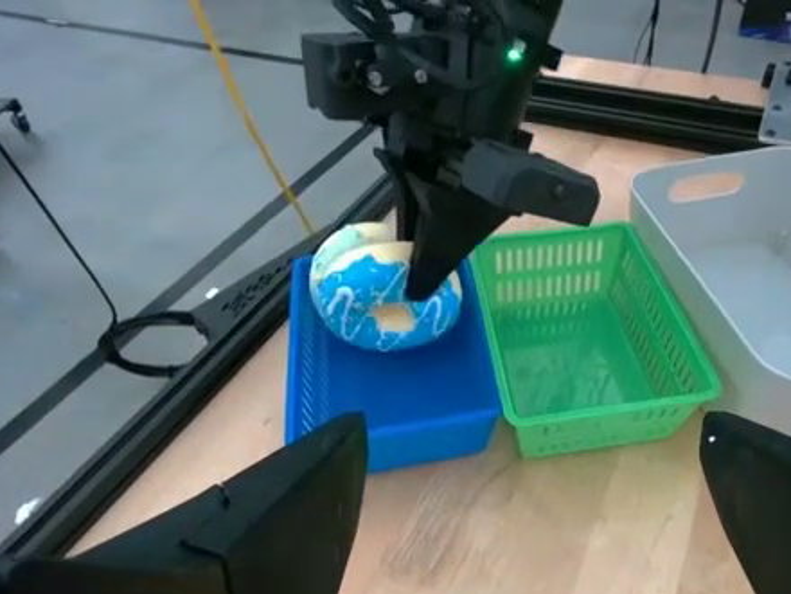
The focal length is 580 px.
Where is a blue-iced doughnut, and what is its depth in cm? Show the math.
Location: (360, 267)
Edges: (320, 251), (438, 335)
Span in the image = sqrt((438 - 320)^2 + (335 - 251)^2) = 145 px
Physical span ≈ 8.7 cm
Depth = focal length * physical span / span in the image = 580 * 8.7 / 145 = 34.8 cm
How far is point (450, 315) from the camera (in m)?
0.357
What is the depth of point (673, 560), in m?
0.293
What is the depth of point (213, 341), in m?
0.388
